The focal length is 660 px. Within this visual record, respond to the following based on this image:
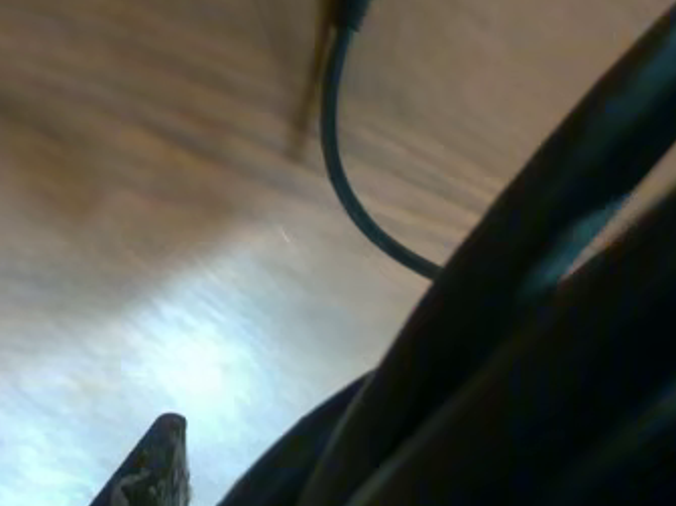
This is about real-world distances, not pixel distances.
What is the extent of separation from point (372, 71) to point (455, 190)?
0.253 ft

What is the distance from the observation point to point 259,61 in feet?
0.661

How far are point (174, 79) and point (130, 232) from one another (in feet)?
0.158

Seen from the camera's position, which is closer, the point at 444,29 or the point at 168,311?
the point at 168,311

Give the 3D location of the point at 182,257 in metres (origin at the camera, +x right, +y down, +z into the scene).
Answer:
(-0.051, 0.001, 0.211)

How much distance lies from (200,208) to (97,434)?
0.084m

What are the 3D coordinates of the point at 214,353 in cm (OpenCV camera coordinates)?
(-4.5, 3.6, 23.6)

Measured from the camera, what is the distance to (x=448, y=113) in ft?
0.881

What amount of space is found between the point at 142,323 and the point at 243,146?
0.219 feet

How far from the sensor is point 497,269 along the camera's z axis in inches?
2.80

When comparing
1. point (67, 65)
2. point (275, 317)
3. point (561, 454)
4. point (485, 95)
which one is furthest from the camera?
point (485, 95)

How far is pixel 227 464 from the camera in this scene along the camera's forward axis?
263 millimetres

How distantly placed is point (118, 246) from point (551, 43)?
209 mm

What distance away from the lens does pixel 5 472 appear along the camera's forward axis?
0.197 m

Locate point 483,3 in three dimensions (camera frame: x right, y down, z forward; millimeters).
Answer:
(56, -97, 258)

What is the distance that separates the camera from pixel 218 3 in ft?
0.606

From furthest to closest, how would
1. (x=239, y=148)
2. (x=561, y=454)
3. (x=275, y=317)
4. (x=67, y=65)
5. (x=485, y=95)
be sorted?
(x=485, y=95) > (x=275, y=317) > (x=239, y=148) > (x=67, y=65) > (x=561, y=454)

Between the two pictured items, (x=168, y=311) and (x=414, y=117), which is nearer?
(x=168, y=311)

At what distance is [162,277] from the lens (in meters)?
0.208

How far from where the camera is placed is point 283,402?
10.63 inches

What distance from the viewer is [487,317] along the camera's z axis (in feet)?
0.232

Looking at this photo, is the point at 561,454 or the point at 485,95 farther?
the point at 485,95
